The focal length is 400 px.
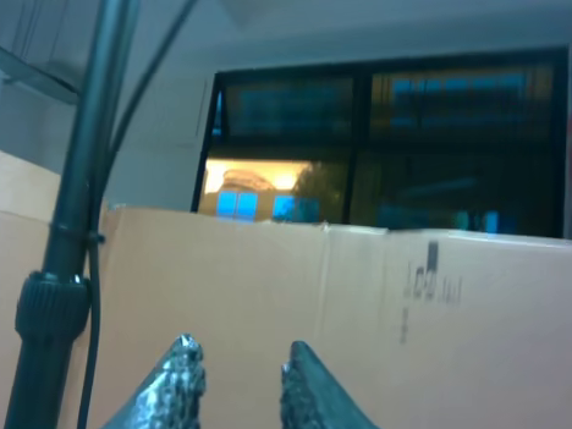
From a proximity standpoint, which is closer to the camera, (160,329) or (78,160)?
(78,160)

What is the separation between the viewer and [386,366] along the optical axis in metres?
0.876

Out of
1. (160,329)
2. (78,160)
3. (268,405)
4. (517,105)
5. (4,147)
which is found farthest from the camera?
(4,147)

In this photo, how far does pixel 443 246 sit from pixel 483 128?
7.430ft

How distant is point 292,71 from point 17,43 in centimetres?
272.5

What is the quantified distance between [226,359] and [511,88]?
275.6cm

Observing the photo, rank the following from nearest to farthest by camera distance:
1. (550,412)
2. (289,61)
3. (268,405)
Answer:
(550,412) < (268,405) < (289,61)

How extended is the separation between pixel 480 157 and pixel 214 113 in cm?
217.5

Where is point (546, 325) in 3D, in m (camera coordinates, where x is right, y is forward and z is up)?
(0.502, 0.811, -0.215)

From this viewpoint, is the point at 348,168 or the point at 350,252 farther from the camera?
the point at 348,168

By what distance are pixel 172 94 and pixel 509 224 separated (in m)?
2.923

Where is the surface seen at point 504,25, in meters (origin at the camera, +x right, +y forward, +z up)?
(1.382, 2.641, 1.208)

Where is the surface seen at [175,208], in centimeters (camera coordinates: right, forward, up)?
(-96.3, 336.9, 5.2)

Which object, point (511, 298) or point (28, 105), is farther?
point (28, 105)

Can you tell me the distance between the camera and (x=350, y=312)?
3.053 ft

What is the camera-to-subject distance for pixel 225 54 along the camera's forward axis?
3408 millimetres

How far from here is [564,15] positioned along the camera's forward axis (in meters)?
2.516

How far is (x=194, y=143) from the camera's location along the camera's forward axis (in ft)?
11.320

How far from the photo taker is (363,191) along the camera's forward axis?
9.892 ft

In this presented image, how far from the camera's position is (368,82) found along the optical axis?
3.143 meters

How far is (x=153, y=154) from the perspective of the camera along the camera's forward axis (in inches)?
140.00

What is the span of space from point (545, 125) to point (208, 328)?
268.1cm

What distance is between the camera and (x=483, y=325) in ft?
2.765
